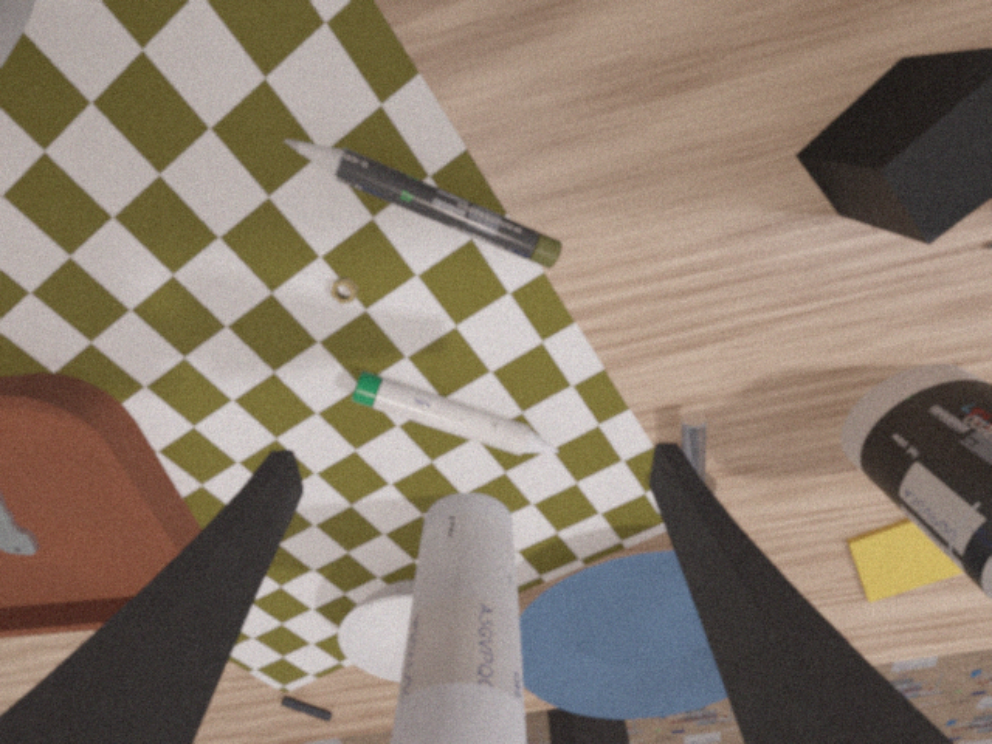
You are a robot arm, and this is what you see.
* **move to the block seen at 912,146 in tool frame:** right by 5.0 inches, then up by 3.3 inches, then forward by 1.7 inches
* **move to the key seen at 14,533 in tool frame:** left by 10.4 inches, then down by 4.5 inches, then forward by 3.3 inches
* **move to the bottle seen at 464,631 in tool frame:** left by 0.3 inches, then down by 3.8 inches, then forward by 0.5 inches
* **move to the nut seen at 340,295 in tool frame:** left by 2.4 inches, then up by 0.9 inches, then forward by 3.3 inches
